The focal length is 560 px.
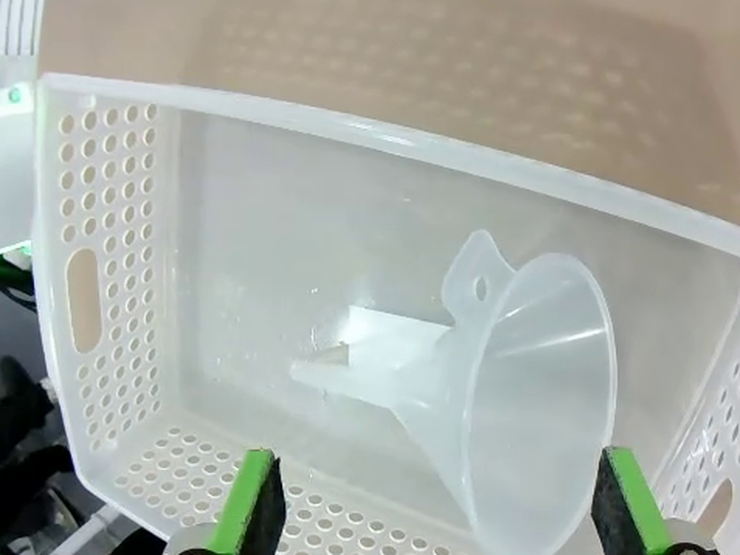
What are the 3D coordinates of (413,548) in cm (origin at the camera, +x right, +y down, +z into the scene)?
(2.1, 14.2, 27.2)

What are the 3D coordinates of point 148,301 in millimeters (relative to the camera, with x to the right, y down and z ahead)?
(-120, 12, 289)

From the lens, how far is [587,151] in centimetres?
18.8

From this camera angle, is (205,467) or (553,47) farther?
(205,467)

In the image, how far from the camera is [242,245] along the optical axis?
26.6 centimetres

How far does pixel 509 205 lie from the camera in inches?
8.12

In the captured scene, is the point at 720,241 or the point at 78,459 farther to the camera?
the point at 78,459

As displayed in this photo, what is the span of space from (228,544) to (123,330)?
0.670 ft

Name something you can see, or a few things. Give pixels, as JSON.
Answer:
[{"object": "clear funnel", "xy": [528, 396]}]

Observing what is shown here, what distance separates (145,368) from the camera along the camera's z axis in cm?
29.9

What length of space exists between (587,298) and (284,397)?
16.1 centimetres

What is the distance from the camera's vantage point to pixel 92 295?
0.249 m

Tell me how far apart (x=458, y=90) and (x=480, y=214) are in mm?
48

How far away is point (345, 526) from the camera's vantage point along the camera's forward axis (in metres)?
0.276

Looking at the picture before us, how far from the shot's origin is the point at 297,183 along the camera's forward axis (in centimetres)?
24.2

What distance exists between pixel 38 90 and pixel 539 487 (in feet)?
0.905

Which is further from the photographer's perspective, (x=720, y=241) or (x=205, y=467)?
(x=205, y=467)

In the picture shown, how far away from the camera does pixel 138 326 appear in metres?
0.286
